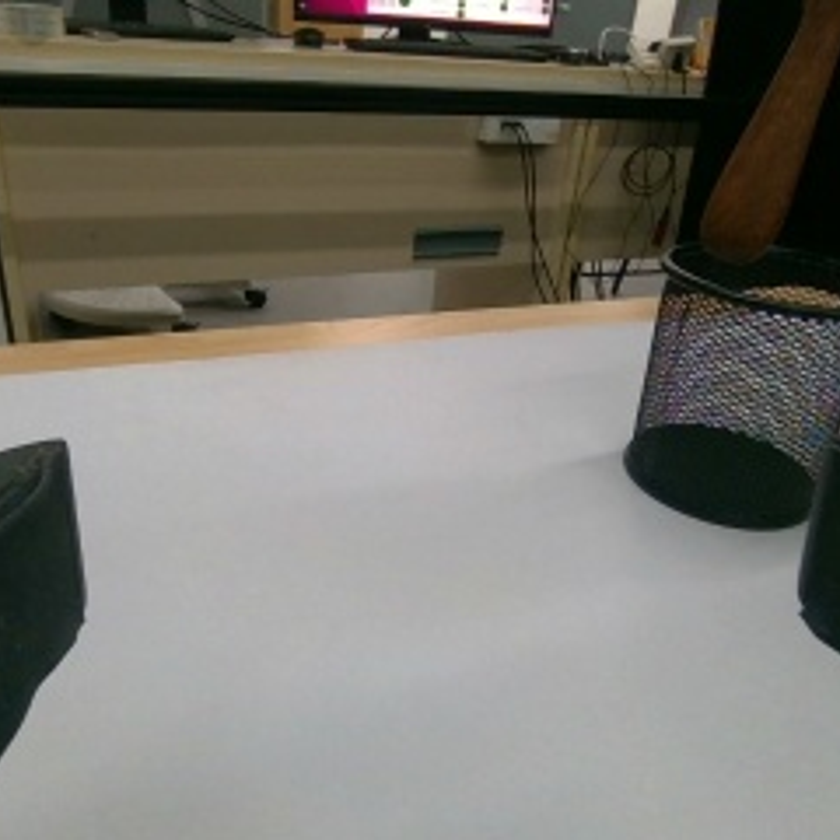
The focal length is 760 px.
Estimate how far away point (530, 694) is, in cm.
22.8
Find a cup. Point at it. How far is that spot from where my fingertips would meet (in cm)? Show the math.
Where the fingertips would meet: pixel (426, 470), depth ≈ 11.4 cm
Cup: pixel (771, 323), depth ≈ 27.7 cm
Forward = object depth - fingertip depth = 27.7 - 11.4 = 16.3 cm
Right of the fingertips ≈ 14.1 cm
Down from the fingertips ≈ -4.3 cm
Distance = sqrt(forward^2 + right^2 + down^2) = sqrt(16.3^2 + 14.1^2 + (-4.3)^2) = 22.0 cm
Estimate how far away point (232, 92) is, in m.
1.04
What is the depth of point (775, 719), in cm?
22.4
